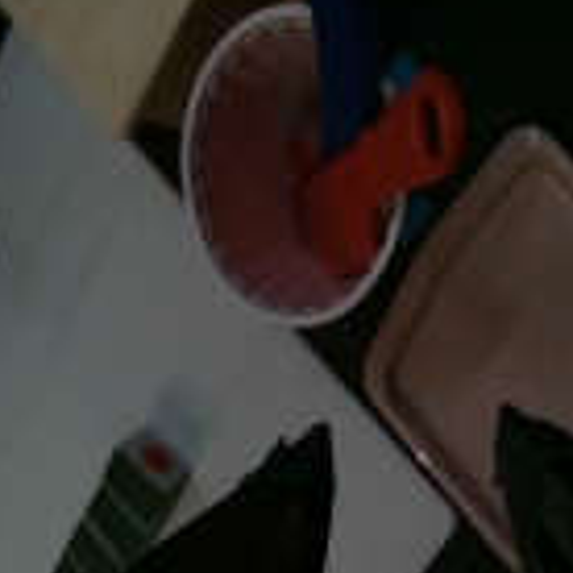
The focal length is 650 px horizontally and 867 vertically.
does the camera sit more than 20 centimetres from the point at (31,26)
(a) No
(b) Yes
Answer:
(b) Yes
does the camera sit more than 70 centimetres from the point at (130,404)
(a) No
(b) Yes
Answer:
(a) No
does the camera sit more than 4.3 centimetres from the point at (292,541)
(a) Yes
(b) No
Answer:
(a) Yes
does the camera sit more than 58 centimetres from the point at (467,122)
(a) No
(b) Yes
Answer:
(a) No
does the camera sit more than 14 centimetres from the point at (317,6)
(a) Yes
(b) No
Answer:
(a) Yes
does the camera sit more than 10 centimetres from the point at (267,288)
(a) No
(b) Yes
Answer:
(b) Yes
